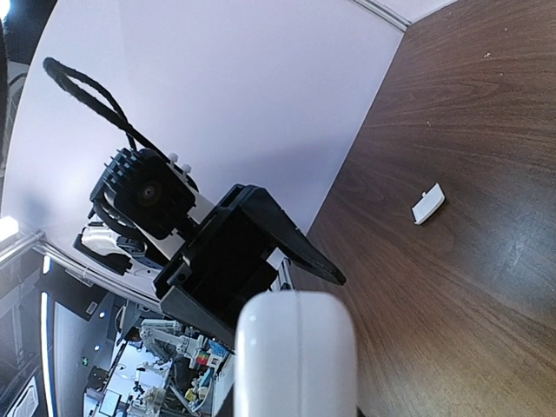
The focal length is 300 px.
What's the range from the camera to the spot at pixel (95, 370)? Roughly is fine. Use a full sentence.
The distance from the camera to the spot at pixel (95, 370) is 396 centimeters.

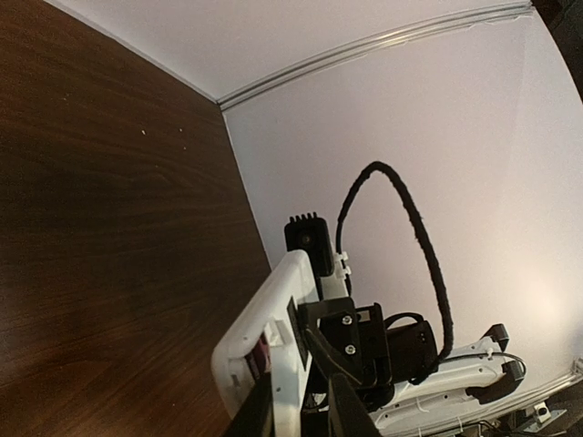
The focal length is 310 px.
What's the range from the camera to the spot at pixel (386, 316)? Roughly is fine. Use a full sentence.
The distance from the camera to the spot at pixel (386, 316) is 70 centimeters.

